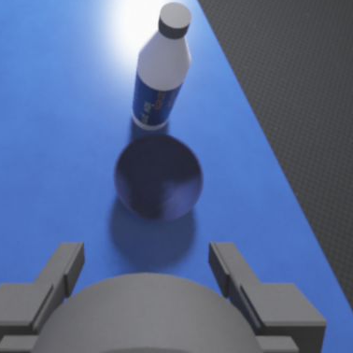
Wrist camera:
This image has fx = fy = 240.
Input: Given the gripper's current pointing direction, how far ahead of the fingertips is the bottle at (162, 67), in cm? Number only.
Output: 13.7
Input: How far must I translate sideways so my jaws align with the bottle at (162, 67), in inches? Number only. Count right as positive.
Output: 0.6
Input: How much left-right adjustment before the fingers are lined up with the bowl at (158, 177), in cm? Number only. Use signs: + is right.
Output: 1.8
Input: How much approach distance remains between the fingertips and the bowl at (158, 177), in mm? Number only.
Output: 215
